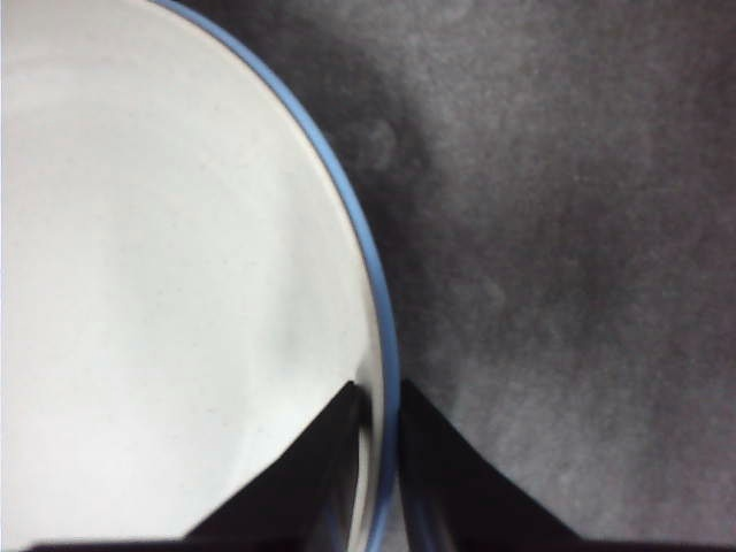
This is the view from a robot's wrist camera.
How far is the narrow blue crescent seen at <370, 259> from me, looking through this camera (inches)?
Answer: 4.6
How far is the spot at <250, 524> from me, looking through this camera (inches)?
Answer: 2.7
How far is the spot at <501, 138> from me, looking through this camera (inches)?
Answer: 5.4
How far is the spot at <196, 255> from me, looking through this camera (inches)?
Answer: 6.0
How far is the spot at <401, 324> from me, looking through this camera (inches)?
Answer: 5.7
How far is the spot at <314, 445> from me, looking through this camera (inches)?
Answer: 3.6
